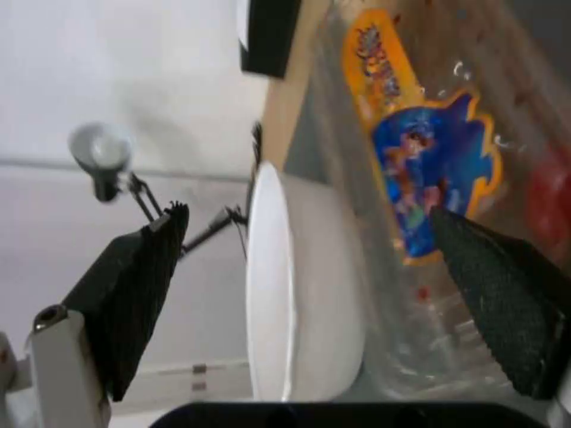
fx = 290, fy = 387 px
> Find the distance between the spot at pixel column 239, row 158 and the camera. Tell me briefly.
100.7 cm from the camera.
> Find the distance between the spot at pixel column 342, row 383 and the camera. Tell me briefly.
28.3 cm from the camera.
> Find the distance between the spot at pixel column 550, row 337 and the camera. Tell me briefly.
6.8 cm from the camera.
> Find the distance between the spot at pixel column 358, row 244 and the camera. Tell me briefly.
30.3 cm from the camera.
> Find the distance between the spot at pixel column 47, row 183 and the camera. Tell me briefly.
94.4 cm from the camera.
> Find the distance between the spot at pixel column 26, row 38 and the camera. Tell me briefly.
64.9 cm from the camera.
> Need depth of the spot at pixel column 115, row 76 from the camera. Tell me briefly.
74.3 cm.
